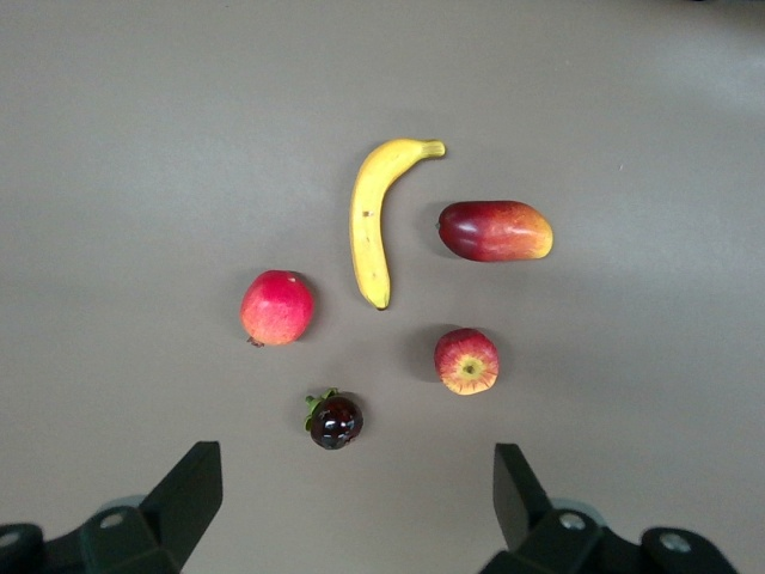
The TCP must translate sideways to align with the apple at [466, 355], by 93 millimeters to the right.
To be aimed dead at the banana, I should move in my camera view up.
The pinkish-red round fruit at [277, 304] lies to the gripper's left.
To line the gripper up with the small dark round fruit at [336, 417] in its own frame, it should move 45 millimeters to the left and 107 millimeters down.
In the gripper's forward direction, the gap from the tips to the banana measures 336 millimeters.
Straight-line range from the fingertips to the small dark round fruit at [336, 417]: 358 millimeters.
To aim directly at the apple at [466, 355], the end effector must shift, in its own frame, down.
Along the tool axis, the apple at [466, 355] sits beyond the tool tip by 317 millimeters.
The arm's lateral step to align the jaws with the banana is 15 millimeters to the right.
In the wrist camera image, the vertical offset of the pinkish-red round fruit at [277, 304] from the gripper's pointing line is 22 millimeters up.
